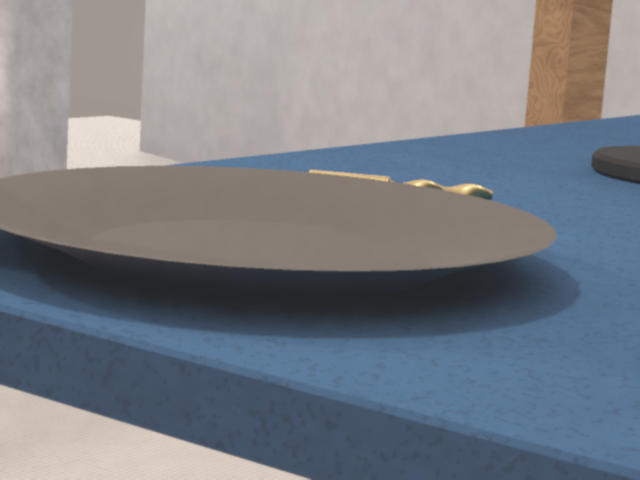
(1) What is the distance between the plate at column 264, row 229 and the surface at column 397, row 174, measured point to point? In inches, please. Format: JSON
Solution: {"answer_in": 10.4}
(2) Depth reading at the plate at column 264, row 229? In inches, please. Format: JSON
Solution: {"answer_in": 26.9}
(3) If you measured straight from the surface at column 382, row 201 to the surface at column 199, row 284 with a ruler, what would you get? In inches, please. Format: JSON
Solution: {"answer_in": 7.5}
